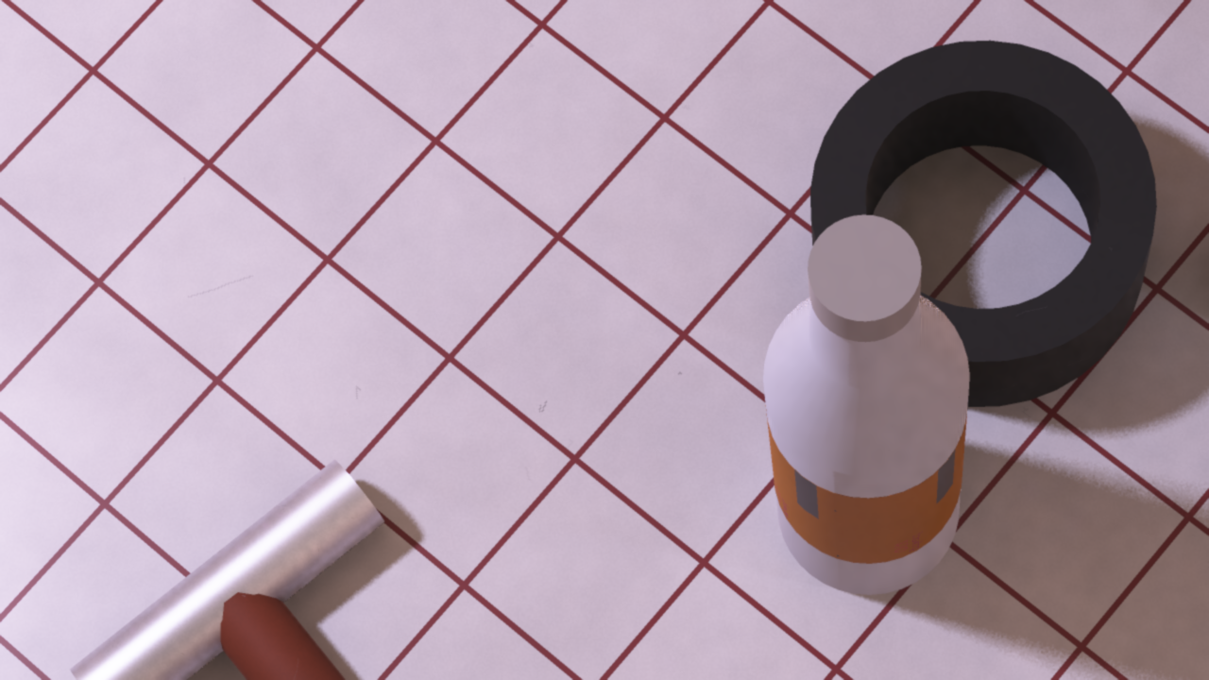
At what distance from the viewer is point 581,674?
3.542 feet

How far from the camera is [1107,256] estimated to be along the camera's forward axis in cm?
106.1

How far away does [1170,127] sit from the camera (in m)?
1.12

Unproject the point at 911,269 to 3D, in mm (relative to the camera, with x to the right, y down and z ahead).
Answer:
(81, -19, 871)

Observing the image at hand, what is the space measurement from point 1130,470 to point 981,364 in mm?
71

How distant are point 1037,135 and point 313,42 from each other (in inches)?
10.11

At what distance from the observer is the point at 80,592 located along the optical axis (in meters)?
1.10

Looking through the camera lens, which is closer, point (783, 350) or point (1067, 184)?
point (783, 350)

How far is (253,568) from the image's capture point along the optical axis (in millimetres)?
1073

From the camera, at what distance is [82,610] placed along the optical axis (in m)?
1.10

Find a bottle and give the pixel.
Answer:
(866, 414)

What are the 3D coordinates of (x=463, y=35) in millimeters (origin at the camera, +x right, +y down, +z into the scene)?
(-50, -107, 1157)

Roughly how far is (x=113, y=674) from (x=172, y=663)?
19 mm

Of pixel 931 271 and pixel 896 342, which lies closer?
pixel 896 342

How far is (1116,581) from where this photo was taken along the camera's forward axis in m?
1.07

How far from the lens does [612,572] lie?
1.09m

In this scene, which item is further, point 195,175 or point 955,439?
point 195,175

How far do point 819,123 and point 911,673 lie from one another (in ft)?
0.64
